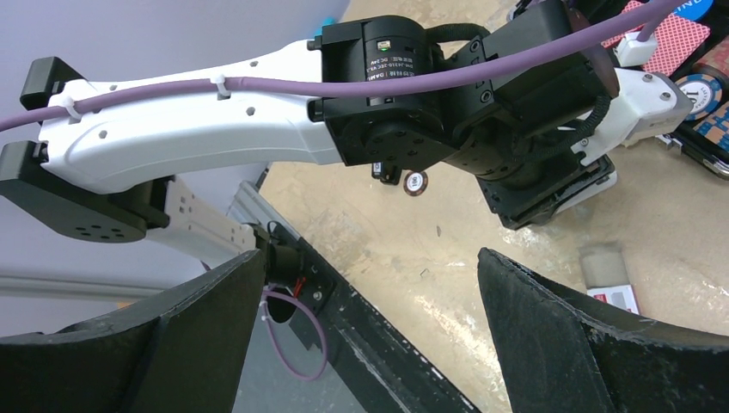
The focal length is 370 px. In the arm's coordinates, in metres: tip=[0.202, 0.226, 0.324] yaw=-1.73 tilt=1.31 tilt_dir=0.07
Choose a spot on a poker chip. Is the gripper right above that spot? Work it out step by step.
Poker chip: pixel (700, 85)
Going straight down, the gripper lands at: (570, 335)
Offset right in the picture ≈ 0.154 m
Offset up in the picture ≈ 0.194 m
Picture right, in the arm's axes = (cos(yaw), sin(yaw)) = (cos(-1.73), sin(-1.73)) = (-0.159, -0.987)
Picture up, in the arm's axes = (-sin(yaw), cos(yaw)) = (0.987, -0.159)
Move = offset right × picture right + offset up × picture up = 0.154 × (-0.159, -0.987) + 0.194 × (0.987, -0.159) = (0.167, -0.183) m
Target = tip + move = (0.202, 0.226) + (0.167, -0.183) = (0.369, 0.043) m
Length of the move = √(0.167² + (-0.183)²) = 0.248 m
Lined up (within 0.02 m)? 0.248 ≥ 0.02, so no
